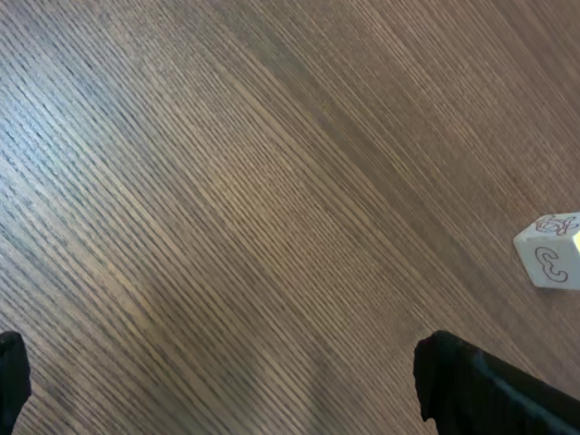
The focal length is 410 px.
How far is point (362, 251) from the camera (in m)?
0.193
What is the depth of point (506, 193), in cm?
22.7
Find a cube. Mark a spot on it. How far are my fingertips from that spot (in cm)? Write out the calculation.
Where the fingertips would meet: pixel (226, 354), depth ≈ 9.5 cm
Cube: pixel (571, 250), depth ≈ 19.5 cm
Ahead = object depth − fingertip depth = 19.5 − 9.5 = 10.0 cm
Right of the fingertips ≈ 16.6 cm
Down from the fingertips ≈ -1.4 cm
Straight-line distance = √(ahead² + right² + down²) = √(10.0² + 16.6² + (-1.4)²) = 19.4 cm
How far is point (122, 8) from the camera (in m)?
0.174
